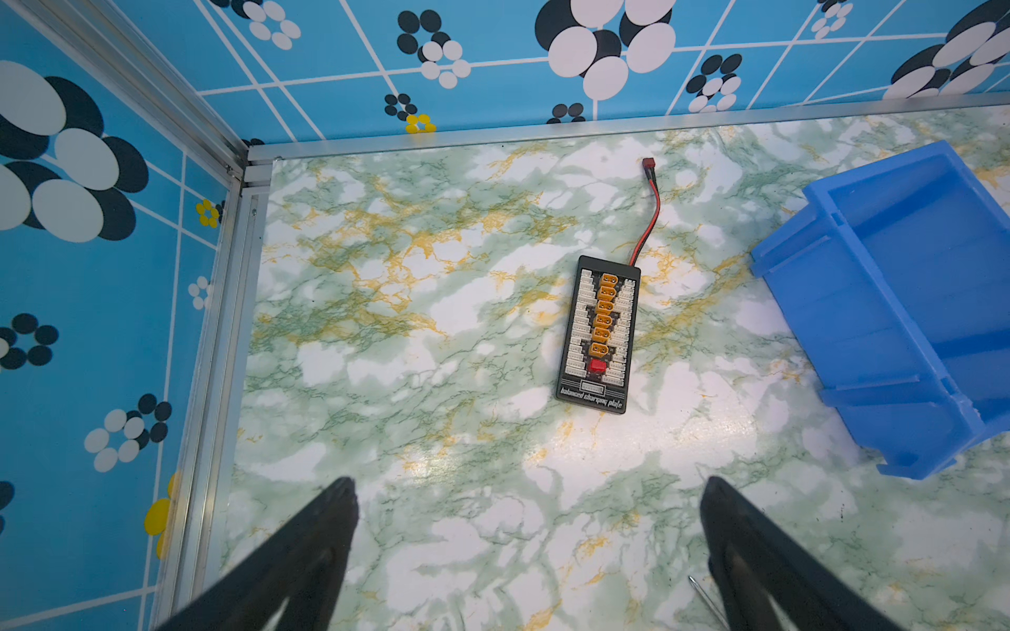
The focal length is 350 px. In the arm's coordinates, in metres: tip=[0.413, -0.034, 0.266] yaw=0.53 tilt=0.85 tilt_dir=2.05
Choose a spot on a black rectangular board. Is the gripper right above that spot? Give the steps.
Black rectangular board: at (591, 388)
Where the gripper would land: (504, 463)
Offset right in the image ≈ 0.081 m
Offset up in the image ≈ 0.061 m
Image right, in the arm's axes = (cos(yaw), sin(yaw)) = (cos(0.53), sin(0.53)) = (0.863, 0.506)
Image up, in the arm's axes = (-sin(yaw), cos(yaw)) = (-0.506, 0.863)
Move = offset right × image right + offset up × image up = 0.081 × (0.863, 0.506) + 0.061 × (-0.506, 0.863) = (0.039, 0.094) m
New position = tip + move = (0.413, -0.034) + (0.039, 0.094) = (0.452, 0.060) m
Distance to move = √(0.039² + 0.094²) = 0.102 m
Lined up (within 0.02 m)? 0.102 ≥ 0.02, so no
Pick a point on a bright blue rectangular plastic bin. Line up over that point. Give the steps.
Bright blue rectangular plastic bin: at (875, 329)
Where the gripper would land: (504, 463)
Offset right in the image ≈ 0.304 m
Offset up in the image ≈ 0.095 m
Image right, in the arm's axes = (cos(yaw), sin(yaw)) = (cos(0.53), sin(0.53)) = (0.863, 0.506)
Image up, in the arm's axes = (-sin(yaw), cos(yaw)) = (-0.506, 0.863)
Move = offset right × image right + offset up × image up = 0.304 × (0.863, 0.506) + 0.095 × (-0.506, 0.863) = (0.214, 0.236) m
New position = tip + move = (0.413, -0.034) + (0.214, 0.236) = (0.627, 0.202) m
Distance to move = √(0.214² + 0.236²) = 0.319 m
Lined up already (within 0.02 m)? 0.319 ≥ 0.02, so no
